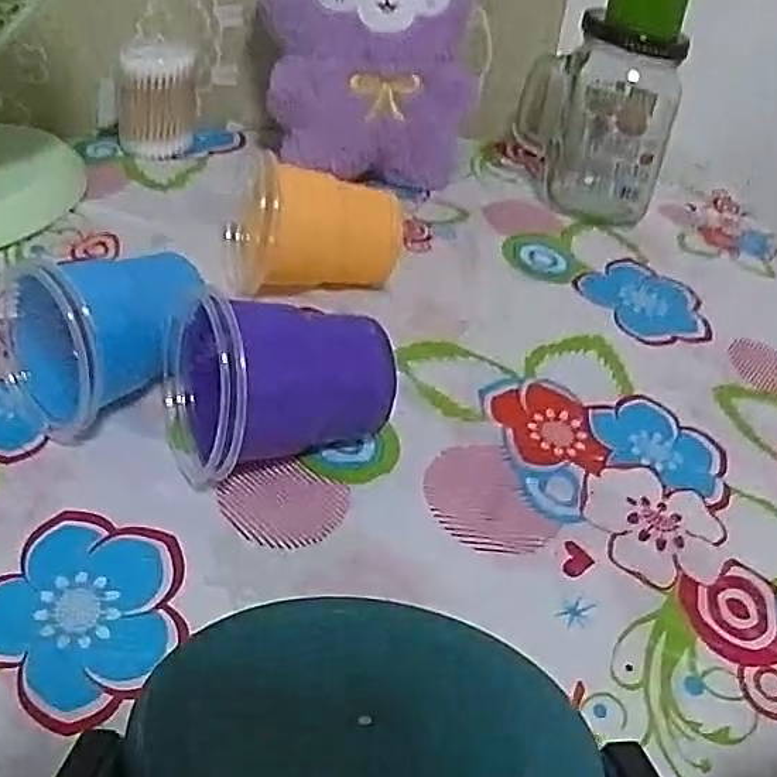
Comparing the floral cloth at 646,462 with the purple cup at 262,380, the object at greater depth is the floral cloth.
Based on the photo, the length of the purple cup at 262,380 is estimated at 4 inches.
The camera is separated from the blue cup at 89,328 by 13 inches.
